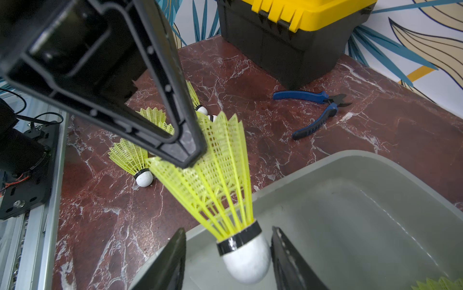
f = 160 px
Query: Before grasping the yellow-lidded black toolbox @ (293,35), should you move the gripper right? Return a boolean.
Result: true
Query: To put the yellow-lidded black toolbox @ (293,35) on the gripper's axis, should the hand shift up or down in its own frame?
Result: up
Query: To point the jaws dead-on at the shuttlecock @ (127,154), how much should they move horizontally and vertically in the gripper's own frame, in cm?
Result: 16.8cm left; 4.9cm down
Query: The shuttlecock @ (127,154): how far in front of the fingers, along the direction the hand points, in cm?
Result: 17.0cm
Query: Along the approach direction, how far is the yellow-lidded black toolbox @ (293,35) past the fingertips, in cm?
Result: 26.4cm
